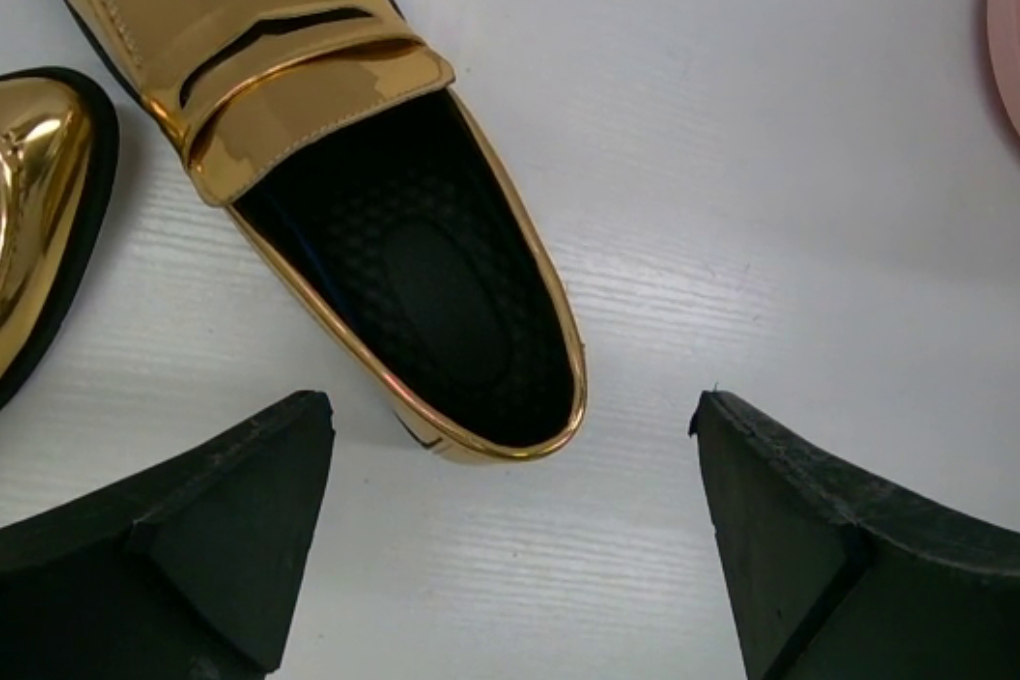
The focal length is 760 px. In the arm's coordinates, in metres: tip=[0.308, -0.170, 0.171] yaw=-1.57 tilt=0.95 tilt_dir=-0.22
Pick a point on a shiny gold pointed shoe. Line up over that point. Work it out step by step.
Shiny gold pointed shoe: pixel (315, 120)
Going straight down, the gripper lands at: (425, 379)
Error right in the picture ≈ -0.038 m
Error up in the picture ≈ 0.073 m
Picture right, in the arm's axes = (cos(yaw), sin(yaw)) = (cos(-1.57), sin(-1.57)) = (0.001, -1.000)
Picture up, in the arm's axes = (-sin(yaw), cos(yaw)) = (1.000, 0.001)
Move = error right · picture right + error up · picture up = -0.038 · (0.001, -1.000) + 0.073 · (1.000, 0.001) = (0.073, 0.038) m
New position = tip + move = (0.308, -0.170) + (0.073, 0.038) = (0.381, -0.132) m
Distance to move = √(0.073² + 0.038²) = 0.082 m
Lined up to begin with (within 0.02 m)? 0.082 ≥ 0.02, so no
